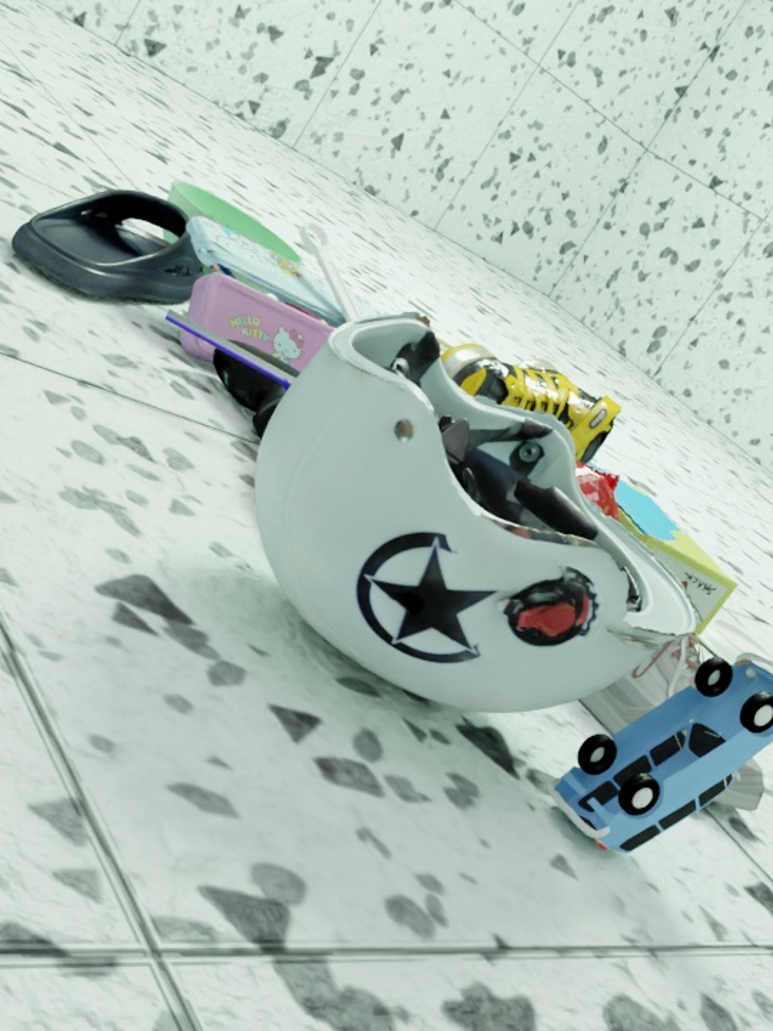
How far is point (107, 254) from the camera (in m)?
1.101
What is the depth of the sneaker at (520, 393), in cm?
123.4
